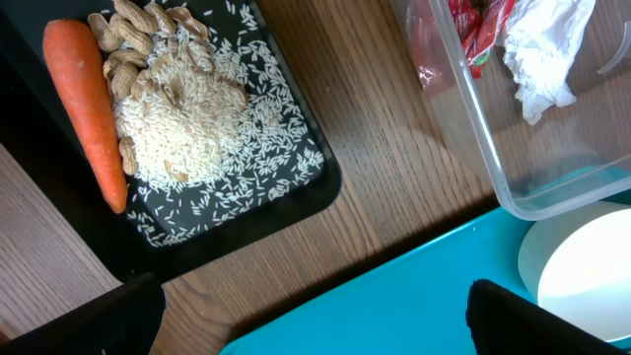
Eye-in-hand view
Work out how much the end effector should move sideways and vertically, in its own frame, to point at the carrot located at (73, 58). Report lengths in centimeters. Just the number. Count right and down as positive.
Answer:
-15.2, -5.2
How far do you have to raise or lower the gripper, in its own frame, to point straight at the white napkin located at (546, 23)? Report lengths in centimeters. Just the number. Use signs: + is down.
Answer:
-7.2
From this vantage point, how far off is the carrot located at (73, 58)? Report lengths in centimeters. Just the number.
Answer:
19.9
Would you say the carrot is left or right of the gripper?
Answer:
left
